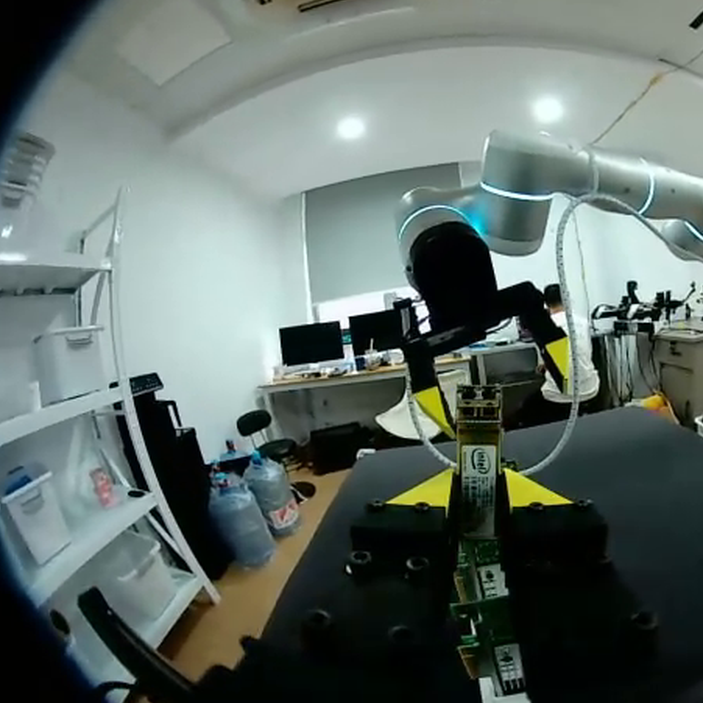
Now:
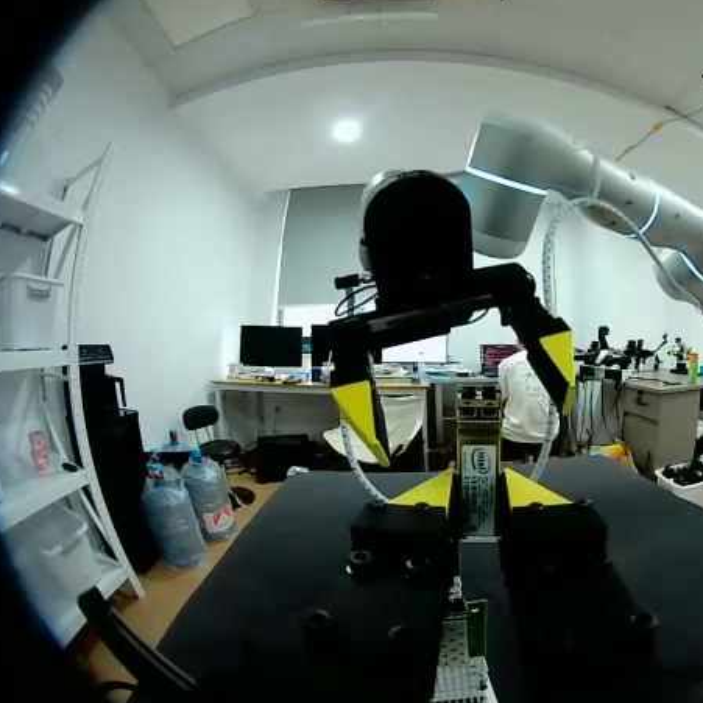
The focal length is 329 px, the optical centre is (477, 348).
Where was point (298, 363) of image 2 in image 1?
[340, 355]
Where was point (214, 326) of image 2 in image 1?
[252, 335]
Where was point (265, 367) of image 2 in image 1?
[309, 364]
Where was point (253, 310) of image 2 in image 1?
[288, 312]
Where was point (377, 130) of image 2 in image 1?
[382, 123]
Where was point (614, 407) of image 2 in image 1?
[650, 359]
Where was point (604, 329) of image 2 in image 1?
[632, 284]
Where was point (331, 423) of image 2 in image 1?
[381, 407]
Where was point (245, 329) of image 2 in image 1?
[283, 332]
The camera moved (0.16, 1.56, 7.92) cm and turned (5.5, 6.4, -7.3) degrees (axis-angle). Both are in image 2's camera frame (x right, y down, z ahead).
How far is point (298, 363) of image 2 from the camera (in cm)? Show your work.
Match in image 1: (340, 355)
Lens distortion: too large to triangulate
Estimated depth ≈ 255.0 cm
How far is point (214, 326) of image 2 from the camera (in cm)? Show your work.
Match in image 1: (252, 335)
Lens distortion: too large to triangulate
Estimated depth ≈ 200.1 cm
